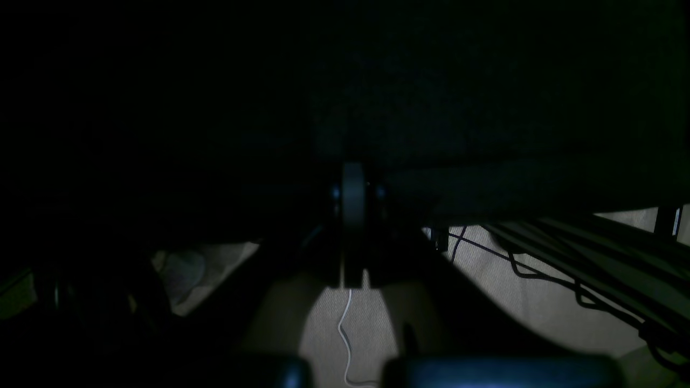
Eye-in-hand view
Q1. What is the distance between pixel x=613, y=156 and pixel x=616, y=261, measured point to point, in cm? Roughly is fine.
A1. About 23 cm, straight-line.

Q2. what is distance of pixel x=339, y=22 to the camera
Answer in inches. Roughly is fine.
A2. 4 in from the camera.

